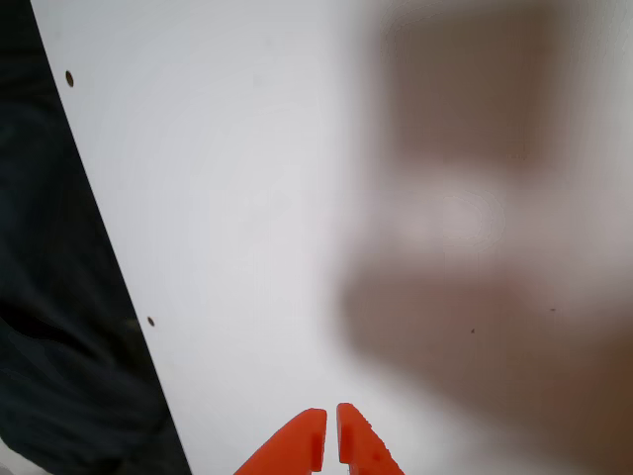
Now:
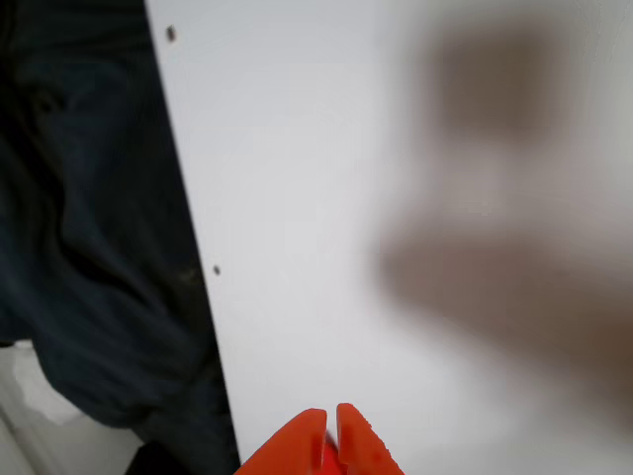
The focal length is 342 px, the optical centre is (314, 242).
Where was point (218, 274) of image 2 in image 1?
[153, 326]
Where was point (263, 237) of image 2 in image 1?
[189, 286]
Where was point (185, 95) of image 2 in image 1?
[90, 140]
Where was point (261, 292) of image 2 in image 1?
[197, 344]
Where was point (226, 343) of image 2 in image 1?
[172, 398]
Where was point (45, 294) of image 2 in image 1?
out of view
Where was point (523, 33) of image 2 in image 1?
[409, 65]
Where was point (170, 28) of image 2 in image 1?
[68, 72]
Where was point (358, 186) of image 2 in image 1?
[272, 232]
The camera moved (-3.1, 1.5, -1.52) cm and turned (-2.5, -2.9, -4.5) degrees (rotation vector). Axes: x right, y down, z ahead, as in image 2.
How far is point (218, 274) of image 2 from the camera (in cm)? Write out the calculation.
Same point in image 1: (153, 326)
Lens distortion: small
With the camera's turn undone = (153, 326) rotated by (2.5, 2.9, 4.5) degrees = (170, 297)
Shift in x = 170 - 218 = -48 px
Pixels from centre = 170 - 314 = -144 px
Depth = (focal length × move right - pixels from centre × move ahead) / shift = (342 × (-3.1) - (-144) × (-1.52)) / (-48) = (-1060.2 - 218.88) / (-48) = -1279.08 / (-48) = 26.6 cm
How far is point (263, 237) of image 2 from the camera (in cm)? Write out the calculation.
Same point in image 1: (189, 286)
Lens distortion: small
With the camera's turn undone = (189, 286) rotated by (2.5, 2.9, 4.5) degrees = (206, 261)
Shift in x = 206 - 263 = -57 px
Pixels from centre = 206 - 314 = -108 px
Depth = (focal length × move right - pixels from centre × move ahead) / shift = (342 × (-3.1) - (-108) × (-1.52)) / (-57) = (-1060.2 - 164.16) / (-57) = -1224.36 / (-57) = 21.5 cm
